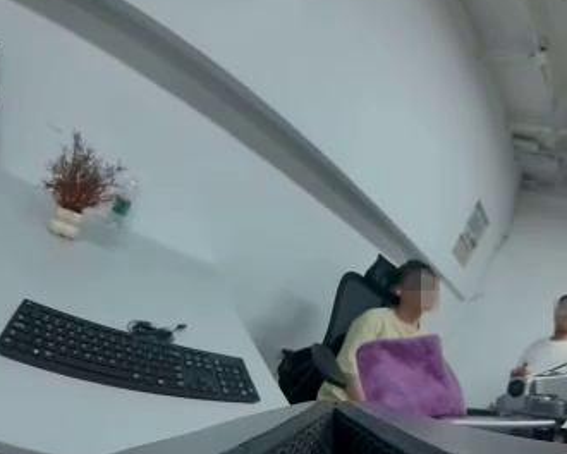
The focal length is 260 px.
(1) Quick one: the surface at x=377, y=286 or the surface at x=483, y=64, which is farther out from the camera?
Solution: The surface at x=483, y=64.
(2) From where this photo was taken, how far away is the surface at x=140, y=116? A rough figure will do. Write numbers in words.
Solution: One hundred three centimetres.
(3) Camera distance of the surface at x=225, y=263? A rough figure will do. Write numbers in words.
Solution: One hundred thirty-two centimetres.
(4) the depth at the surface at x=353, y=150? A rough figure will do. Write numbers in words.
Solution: One hundred thirty-three centimetres.
